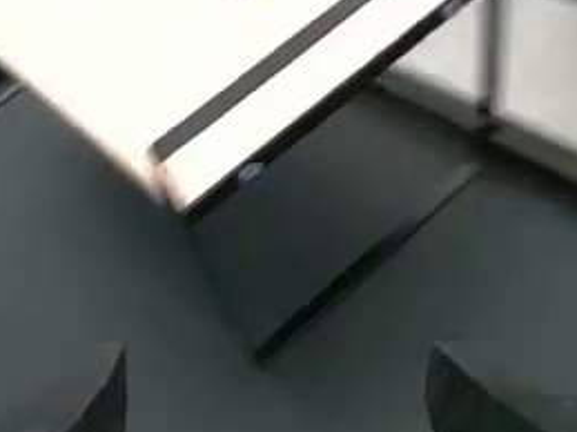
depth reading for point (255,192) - 49.6 cm
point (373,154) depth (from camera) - 49.5 cm
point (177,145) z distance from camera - 27.8 cm
